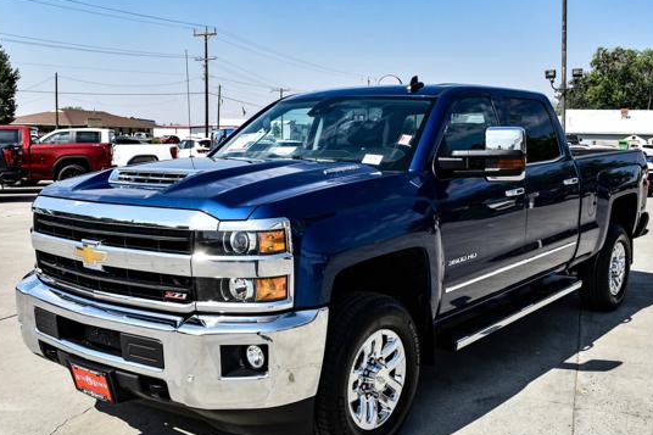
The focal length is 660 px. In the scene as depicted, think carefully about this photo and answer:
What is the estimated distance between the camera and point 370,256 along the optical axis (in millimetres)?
3166

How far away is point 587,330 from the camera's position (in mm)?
5571

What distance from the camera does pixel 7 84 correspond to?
226 ft

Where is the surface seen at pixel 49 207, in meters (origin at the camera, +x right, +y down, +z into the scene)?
(-1.43, -0.05, 3.41)

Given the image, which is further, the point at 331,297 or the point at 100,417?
the point at 100,417

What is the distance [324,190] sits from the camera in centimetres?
308

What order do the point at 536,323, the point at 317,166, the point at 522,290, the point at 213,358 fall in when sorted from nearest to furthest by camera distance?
the point at 213,358
the point at 317,166
the point at 522,290
the point at 536,323

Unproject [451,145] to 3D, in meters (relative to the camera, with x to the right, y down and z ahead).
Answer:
(0.76, -0.44, 4.01)

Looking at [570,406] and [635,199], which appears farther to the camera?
[635,199]

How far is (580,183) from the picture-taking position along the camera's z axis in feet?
17.3

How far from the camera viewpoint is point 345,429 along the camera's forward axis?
3096 mm

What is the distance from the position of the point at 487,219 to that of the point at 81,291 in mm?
2387

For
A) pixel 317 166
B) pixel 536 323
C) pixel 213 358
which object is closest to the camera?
pixel 213 358

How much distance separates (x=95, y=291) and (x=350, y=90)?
225cm

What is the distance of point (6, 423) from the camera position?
12.4 feet

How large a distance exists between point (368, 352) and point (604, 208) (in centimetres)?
346

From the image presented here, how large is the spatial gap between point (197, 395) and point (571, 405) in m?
2.43

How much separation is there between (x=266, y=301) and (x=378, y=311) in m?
0.64

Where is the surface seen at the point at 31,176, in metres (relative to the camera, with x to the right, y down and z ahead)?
(-7.91, -1.11, 17.73)

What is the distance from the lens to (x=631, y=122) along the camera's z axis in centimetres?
6932

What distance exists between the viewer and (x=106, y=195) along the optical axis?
126 inches

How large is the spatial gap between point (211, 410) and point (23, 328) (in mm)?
1340

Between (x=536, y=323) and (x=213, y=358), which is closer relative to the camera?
(x=213, y=358)
